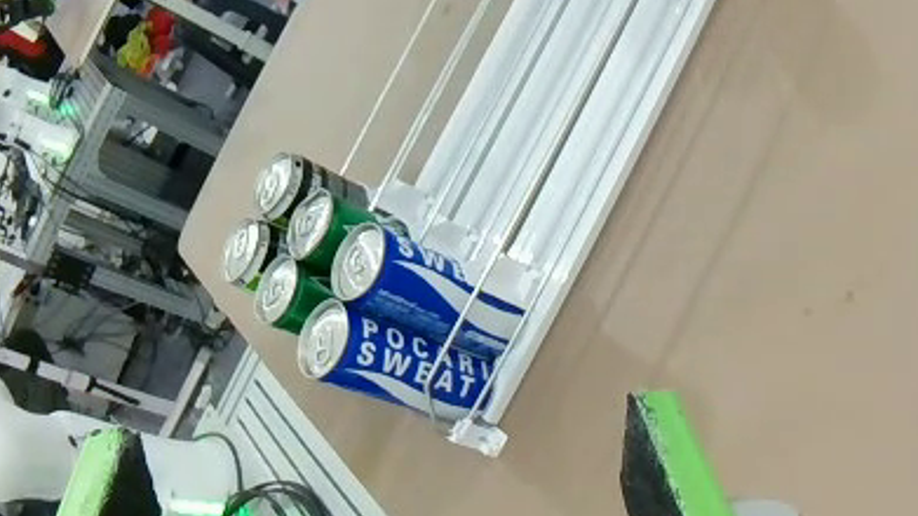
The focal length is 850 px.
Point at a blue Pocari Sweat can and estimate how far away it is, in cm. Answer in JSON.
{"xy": [353, 350], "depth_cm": 51.1}
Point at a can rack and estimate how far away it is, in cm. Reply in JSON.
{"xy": [545, 125], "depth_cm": 65.1}
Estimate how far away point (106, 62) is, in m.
2.70
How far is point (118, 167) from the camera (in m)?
2.86
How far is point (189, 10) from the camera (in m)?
2.52
